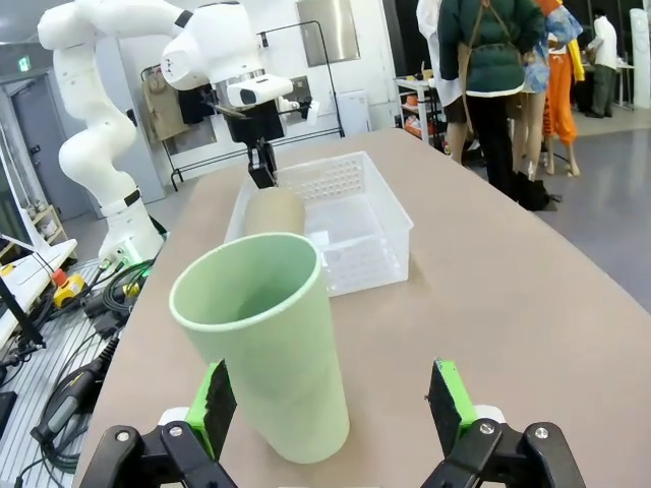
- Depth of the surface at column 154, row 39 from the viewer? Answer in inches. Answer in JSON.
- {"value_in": 124.9}
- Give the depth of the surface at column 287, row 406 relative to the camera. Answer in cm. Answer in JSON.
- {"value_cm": 19.8}
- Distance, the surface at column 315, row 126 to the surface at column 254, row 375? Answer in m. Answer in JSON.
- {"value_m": 3.978}
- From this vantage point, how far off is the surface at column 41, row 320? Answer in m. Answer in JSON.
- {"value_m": 0.694}
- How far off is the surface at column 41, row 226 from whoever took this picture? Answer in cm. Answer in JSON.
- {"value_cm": 252.3}
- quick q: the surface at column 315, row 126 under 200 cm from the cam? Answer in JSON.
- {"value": false}
